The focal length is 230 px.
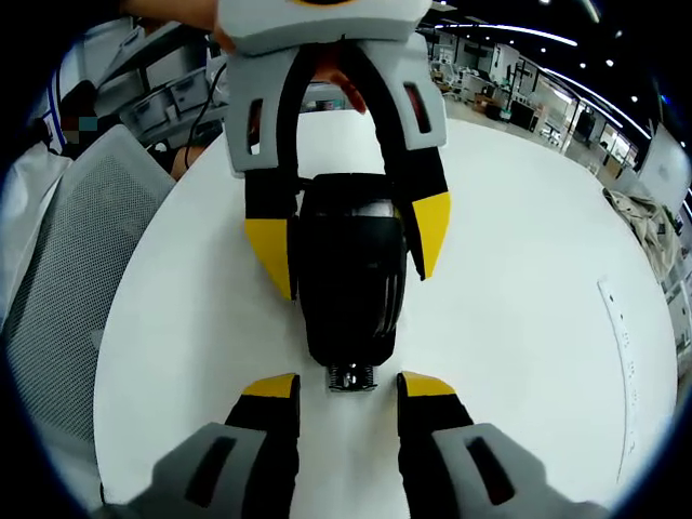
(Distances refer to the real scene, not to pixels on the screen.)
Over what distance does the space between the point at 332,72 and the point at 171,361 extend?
234 millimetres

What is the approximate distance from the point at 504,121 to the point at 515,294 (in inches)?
183.51

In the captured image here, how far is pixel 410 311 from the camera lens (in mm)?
149

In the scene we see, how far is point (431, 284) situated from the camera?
16.1 centimetres

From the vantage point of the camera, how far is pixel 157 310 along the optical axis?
14.5 cm

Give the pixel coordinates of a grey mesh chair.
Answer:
(65, 271)

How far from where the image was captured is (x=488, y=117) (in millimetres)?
2840

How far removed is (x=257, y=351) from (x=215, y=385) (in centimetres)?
4.0

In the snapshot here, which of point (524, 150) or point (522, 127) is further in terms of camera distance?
point (522, 127)

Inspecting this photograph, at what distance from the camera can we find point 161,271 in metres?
0.168

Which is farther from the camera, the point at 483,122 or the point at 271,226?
the point at 483,122

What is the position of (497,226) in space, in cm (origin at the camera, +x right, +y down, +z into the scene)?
(15.4, -4.3, 20.1)

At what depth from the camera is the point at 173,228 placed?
20.3cm

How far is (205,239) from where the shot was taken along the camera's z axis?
0.190 metres

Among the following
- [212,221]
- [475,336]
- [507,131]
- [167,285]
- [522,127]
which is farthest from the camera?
[522,127]

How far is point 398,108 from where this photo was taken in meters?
0.078

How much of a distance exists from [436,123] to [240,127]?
0.280 feet

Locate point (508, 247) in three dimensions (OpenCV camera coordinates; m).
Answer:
(0.155, -0.020, 0.184)
